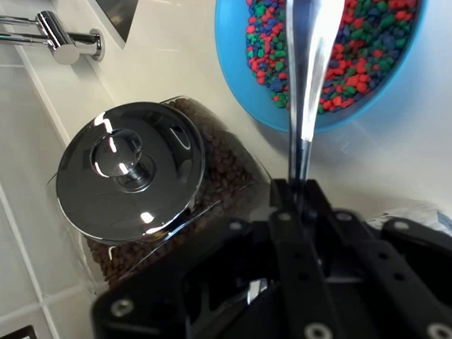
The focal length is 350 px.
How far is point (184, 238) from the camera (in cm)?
29.9
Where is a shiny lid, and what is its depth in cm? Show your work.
Location: (171, 155)
Edges: (55, 186), (204, 160)
Apparent span = √((204 - 55)² + (186 - 160)²) = 151 px
Actual span ≈ 12.7 cm
Distance from the camera = focal length · actual span / apparent span = 350 · 12.7 / 151 = 29.4 cm
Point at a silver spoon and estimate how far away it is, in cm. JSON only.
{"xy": [305, 89], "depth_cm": 13.5}
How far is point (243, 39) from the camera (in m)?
0.322
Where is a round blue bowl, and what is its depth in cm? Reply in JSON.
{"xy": [232, 61], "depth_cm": 31.7}
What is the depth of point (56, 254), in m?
0.414
